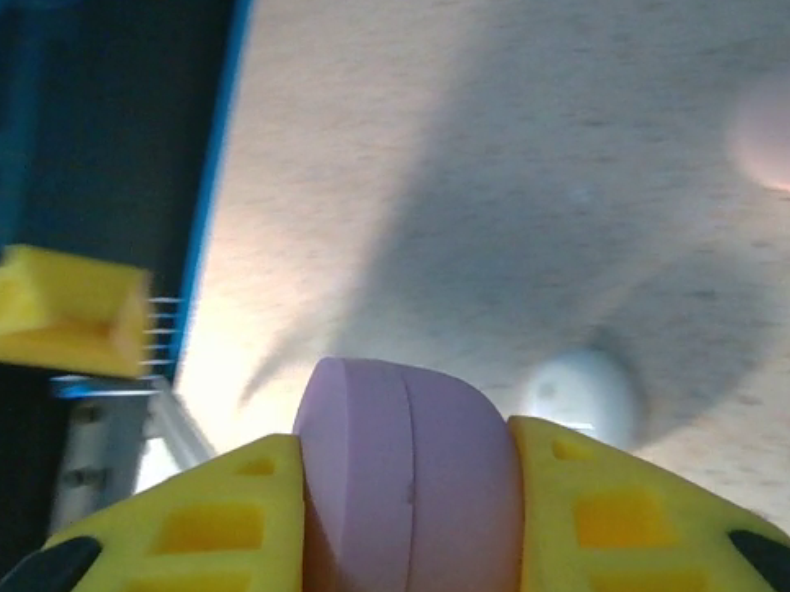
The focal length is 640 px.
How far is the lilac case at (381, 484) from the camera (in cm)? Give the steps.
Actual span: about 2.4 cm
Endpoints: (306, 484), (519, 484)
Apparent span = 519 - 306 = 213 px
Distance from the camera = focal length * actual span / apparent span = 640 * 2.4 / 213 = 7.2 cm
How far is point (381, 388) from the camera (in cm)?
8.0
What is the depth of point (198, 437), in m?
0.610
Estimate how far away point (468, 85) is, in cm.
35.8
